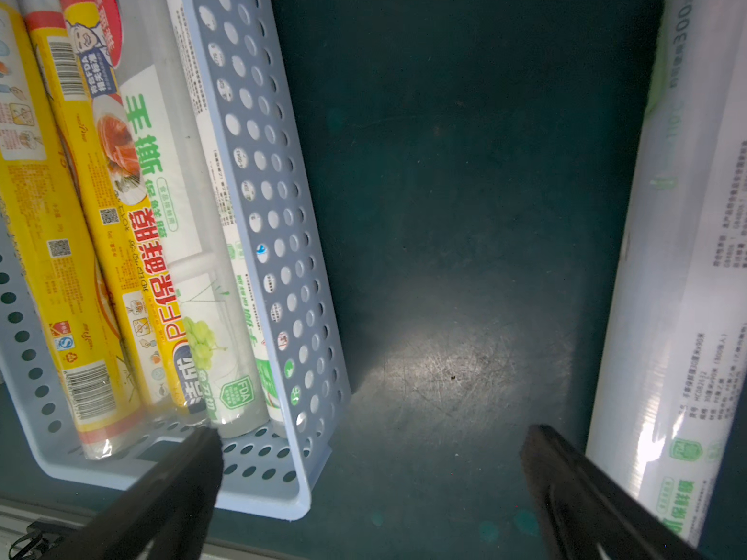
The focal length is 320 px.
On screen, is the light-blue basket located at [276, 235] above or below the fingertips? The light-blue basket located at [276, 235] appears above the fingertips in the photo.
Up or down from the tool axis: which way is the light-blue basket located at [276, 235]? For pointing at the light-blue basket located at [276, 235], the required vertical shift in the gripper's own frame is up.
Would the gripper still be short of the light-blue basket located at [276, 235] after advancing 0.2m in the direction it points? No.
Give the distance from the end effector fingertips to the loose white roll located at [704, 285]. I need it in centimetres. Straight-line range from the fingertips to the loose white roll located at [704, 285]: 14.5cm.
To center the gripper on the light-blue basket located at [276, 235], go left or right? Relative to the gripper, the light-blue basket located at [276, 235] is on the left.
